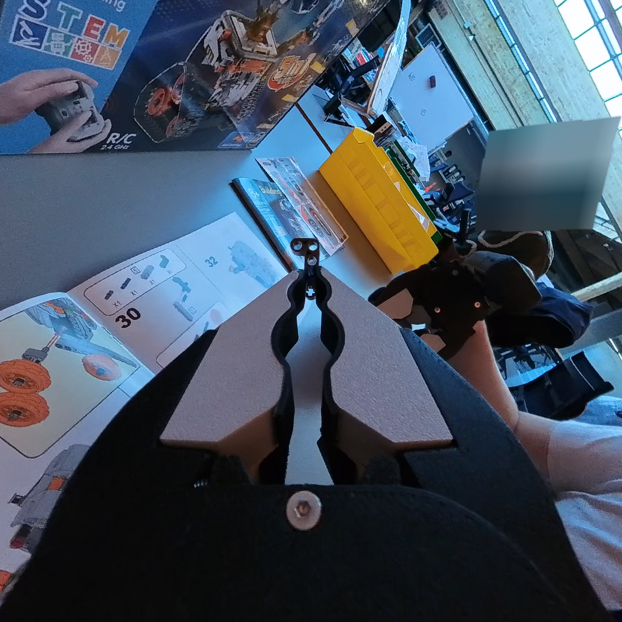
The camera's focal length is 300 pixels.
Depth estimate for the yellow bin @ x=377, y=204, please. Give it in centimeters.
57.5

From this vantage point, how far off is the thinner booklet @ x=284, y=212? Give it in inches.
15.0

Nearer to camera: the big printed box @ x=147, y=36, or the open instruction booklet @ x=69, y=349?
open instruction booklet

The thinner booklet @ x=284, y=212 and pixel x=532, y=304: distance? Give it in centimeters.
28.2

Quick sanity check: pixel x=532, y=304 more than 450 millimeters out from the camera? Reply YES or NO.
NO.

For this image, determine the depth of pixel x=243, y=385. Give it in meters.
0.078

